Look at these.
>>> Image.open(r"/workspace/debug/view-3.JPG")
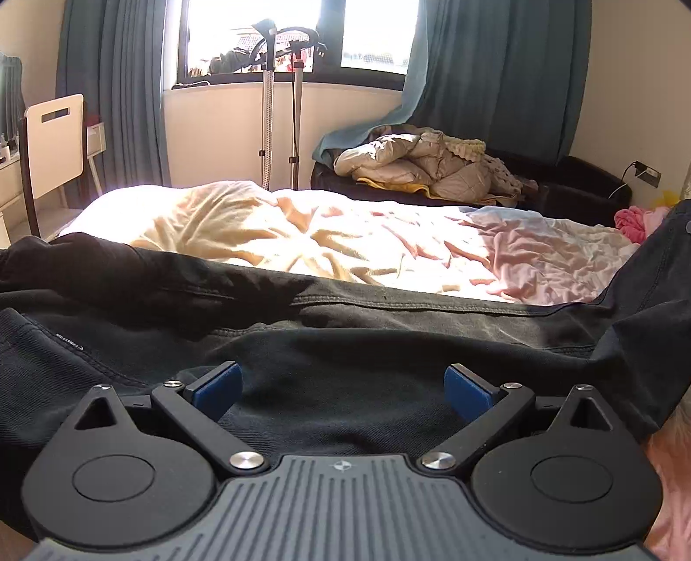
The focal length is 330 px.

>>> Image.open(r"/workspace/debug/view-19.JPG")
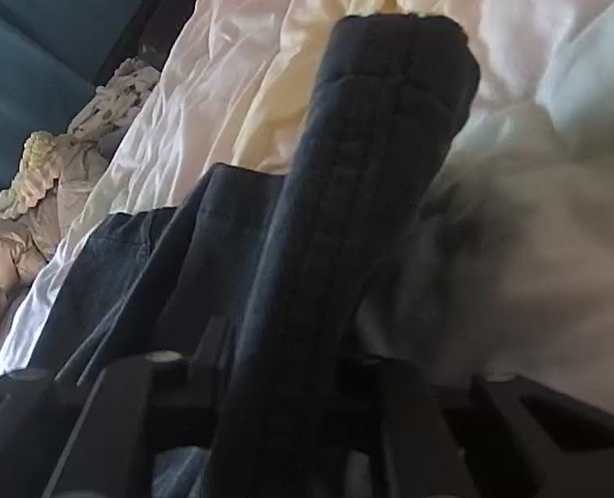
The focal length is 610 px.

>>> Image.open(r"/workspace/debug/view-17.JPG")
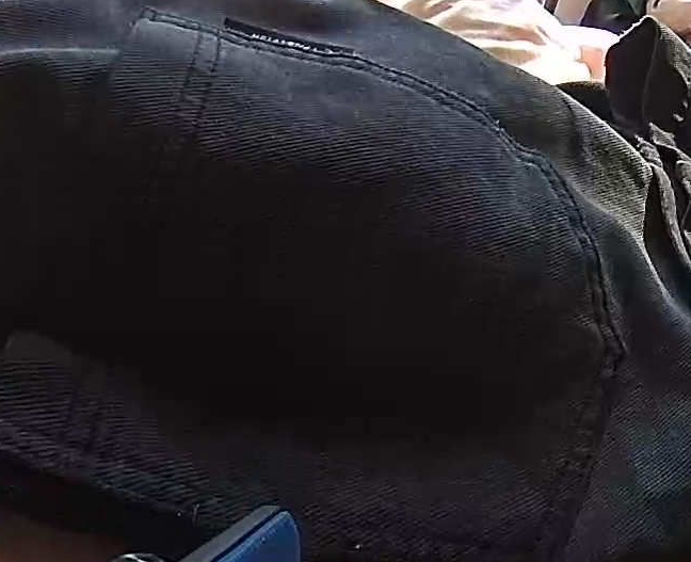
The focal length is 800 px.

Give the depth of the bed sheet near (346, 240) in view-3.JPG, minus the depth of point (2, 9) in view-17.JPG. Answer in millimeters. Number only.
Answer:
235
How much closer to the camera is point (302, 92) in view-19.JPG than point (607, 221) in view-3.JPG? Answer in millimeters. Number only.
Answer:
752
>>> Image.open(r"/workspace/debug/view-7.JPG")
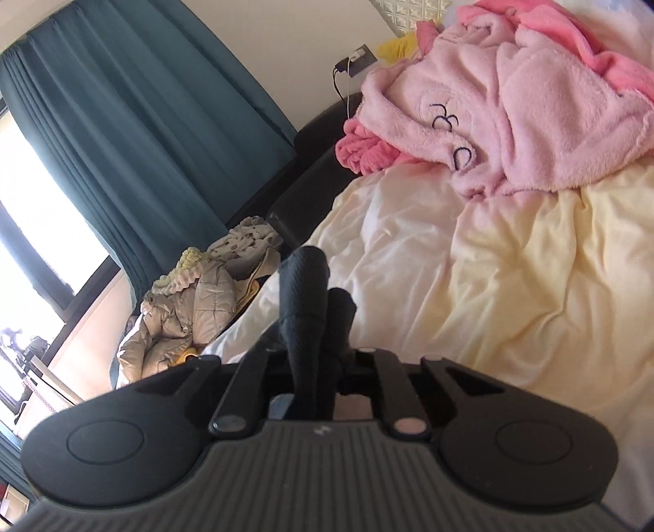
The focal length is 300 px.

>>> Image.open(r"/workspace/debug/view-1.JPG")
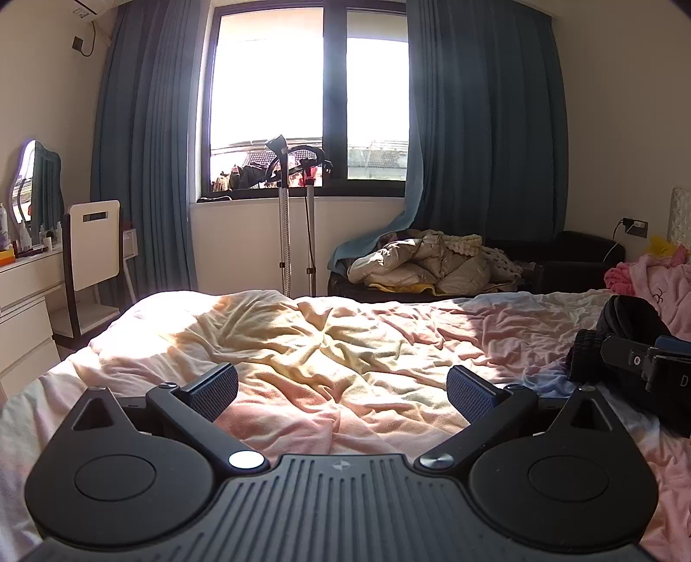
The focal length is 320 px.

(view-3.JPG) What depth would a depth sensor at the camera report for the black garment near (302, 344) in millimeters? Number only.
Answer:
240
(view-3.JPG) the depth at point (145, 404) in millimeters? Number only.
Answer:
82
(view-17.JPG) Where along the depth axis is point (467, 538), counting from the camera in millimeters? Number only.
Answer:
192
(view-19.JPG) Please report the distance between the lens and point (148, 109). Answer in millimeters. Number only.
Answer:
617
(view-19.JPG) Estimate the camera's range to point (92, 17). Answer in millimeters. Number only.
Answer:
1573
